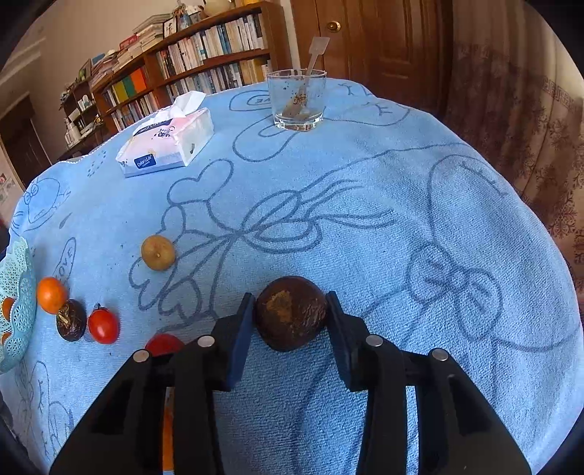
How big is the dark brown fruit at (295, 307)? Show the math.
Real size ≈ 3.8 cm
Endpoints: (259, 333), (320, 290)
Size in pixels = √((320 − 259)² + (333 − 290)²) = 75 px
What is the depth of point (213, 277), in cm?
14.5
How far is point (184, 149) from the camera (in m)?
0.228
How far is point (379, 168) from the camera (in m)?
0.190
